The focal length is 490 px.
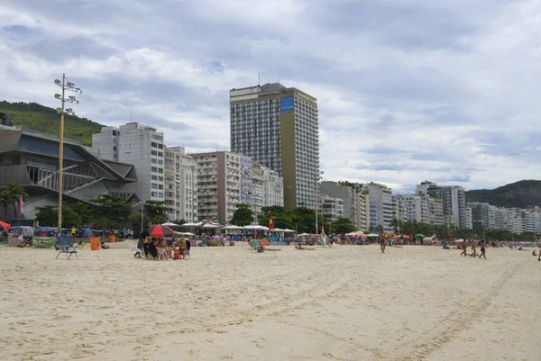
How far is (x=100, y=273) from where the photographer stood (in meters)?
15.6

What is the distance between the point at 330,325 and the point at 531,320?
18.5 feet

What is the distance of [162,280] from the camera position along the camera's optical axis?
14367 mm

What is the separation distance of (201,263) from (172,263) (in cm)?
140

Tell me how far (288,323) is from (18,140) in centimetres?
6699

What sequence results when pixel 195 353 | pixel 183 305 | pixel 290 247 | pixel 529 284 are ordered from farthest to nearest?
pixel 290 247, pixel 529 284, pixel 183 305, pixel 195 353

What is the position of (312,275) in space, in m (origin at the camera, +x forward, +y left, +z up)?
(17.39, -1.50, -3.41)

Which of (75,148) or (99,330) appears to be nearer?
(99,330)

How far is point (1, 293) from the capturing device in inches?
400

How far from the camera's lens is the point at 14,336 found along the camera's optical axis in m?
6.82

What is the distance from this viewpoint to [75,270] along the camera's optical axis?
16172mm

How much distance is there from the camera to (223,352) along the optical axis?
22.3ft

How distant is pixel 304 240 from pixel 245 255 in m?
32.8

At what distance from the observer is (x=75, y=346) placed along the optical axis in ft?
21.6

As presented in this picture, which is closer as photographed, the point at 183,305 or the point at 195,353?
the point at 195,353

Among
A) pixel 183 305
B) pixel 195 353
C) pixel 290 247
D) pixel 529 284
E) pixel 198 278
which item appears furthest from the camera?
pixel 290 247

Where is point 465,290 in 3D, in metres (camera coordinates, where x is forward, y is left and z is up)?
(15.88, -6.36, -3.58)

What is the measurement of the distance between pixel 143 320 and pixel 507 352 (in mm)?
6313

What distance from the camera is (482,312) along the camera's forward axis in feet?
39.1

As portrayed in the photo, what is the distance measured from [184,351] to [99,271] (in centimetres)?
1058

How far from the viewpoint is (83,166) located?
78000mm

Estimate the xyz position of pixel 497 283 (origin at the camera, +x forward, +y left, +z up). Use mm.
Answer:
(18922, -8804, -3991)
